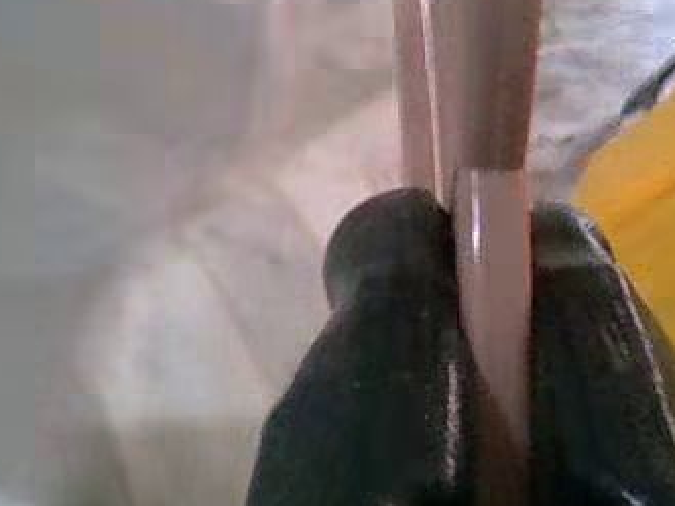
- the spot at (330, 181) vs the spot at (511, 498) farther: the spot at (330, 181)
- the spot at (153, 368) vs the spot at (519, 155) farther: the spot at (153, 368)
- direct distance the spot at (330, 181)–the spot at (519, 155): 36 in
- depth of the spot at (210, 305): 35 in
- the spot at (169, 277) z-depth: 35 in
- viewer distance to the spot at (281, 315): 35 in
